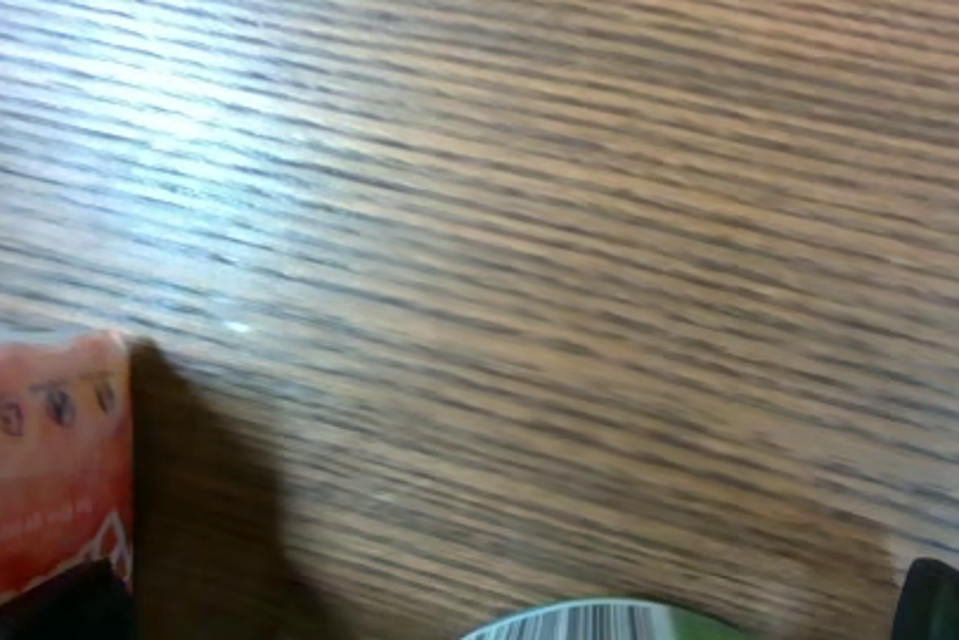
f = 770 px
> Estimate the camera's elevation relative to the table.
10.7 centimeters
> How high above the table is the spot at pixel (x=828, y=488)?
0.0 centimeters
